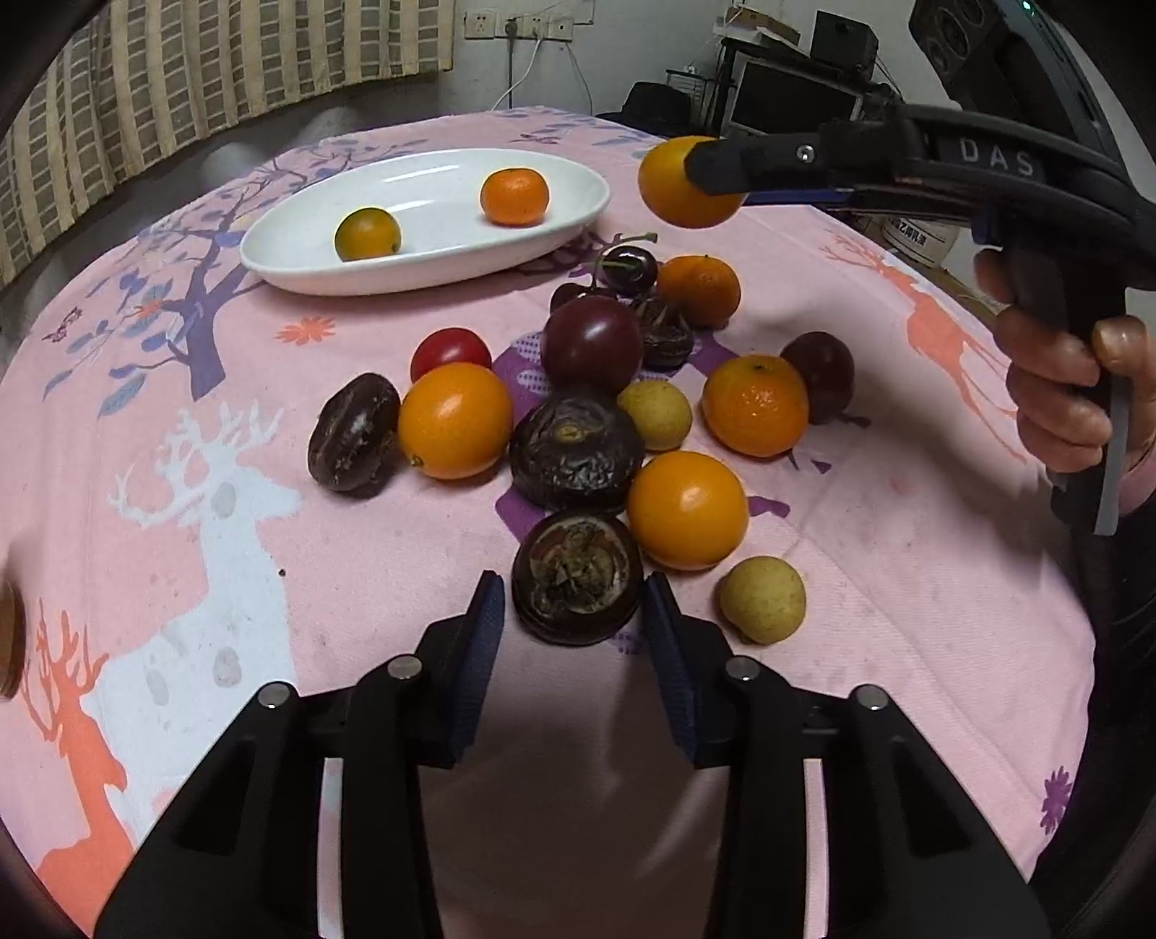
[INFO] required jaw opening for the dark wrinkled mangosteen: 35 mm
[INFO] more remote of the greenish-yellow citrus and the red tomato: the greenish-yellow citrus
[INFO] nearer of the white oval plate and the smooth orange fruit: the smooth orange fruit
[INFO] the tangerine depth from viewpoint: 238 mm
